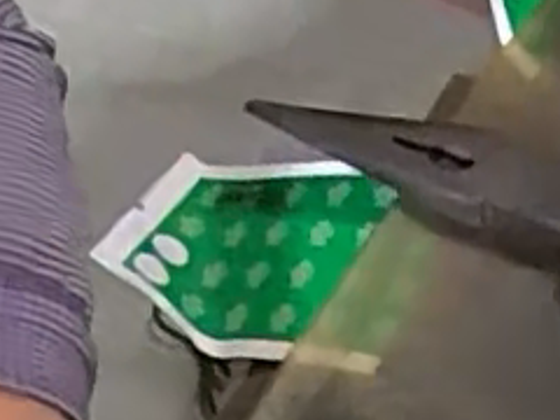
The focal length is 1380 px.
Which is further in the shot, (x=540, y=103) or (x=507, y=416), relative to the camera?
(x=540, y=103)

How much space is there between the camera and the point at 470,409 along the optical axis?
29.6 centimetres

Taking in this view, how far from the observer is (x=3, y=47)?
309 millimetres

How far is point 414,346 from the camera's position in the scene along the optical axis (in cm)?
30.8

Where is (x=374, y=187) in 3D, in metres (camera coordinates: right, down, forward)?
(0.023, -0.005, 0.336)

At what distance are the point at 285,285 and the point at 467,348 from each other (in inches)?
1.91

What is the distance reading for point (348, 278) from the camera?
0.320 metres

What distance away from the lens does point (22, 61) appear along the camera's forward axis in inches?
12.28

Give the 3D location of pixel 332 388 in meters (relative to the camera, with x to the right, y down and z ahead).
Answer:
(0.012, 0.039, 0.303)

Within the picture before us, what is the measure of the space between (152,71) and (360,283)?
1.032 m

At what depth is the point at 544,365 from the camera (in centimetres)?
30.1

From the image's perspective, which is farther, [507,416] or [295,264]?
[295,264]

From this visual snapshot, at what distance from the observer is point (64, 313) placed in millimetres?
279

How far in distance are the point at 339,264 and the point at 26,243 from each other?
0.254 feet

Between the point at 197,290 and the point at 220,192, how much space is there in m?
0.037

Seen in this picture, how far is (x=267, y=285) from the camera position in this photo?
13.10 inches

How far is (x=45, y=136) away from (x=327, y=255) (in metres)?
0.071

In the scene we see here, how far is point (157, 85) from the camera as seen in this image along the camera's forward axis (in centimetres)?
132.1

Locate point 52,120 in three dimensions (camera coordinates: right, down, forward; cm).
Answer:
(-5.0, -2.0, 31.2)
